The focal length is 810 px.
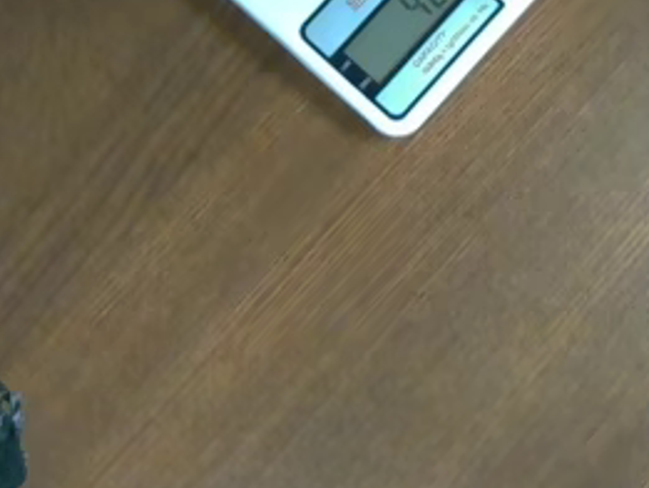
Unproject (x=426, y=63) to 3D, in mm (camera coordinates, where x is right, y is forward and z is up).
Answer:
(42, 325, 74)

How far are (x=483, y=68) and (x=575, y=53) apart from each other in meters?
0.04

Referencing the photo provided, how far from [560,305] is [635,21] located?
0.13 m

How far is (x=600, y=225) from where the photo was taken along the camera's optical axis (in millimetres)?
333

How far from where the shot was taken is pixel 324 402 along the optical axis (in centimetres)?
34.2

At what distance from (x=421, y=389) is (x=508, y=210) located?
0.08 metres

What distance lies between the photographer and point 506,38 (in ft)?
1.11

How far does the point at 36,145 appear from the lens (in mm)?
357

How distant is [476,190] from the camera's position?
33.8 cm

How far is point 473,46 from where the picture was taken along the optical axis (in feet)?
1.06

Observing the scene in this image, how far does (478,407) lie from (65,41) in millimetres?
235

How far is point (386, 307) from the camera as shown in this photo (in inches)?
13.41

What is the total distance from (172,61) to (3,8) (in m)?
0.08

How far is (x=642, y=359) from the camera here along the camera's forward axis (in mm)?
330

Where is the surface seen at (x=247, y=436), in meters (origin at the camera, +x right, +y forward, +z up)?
(-0.030, 0.345, -0.078)

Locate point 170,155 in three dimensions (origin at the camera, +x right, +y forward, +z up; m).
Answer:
(-0.064, 0.351, 0.038)

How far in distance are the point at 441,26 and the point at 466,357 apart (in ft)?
0.45

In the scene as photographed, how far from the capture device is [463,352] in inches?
13.27
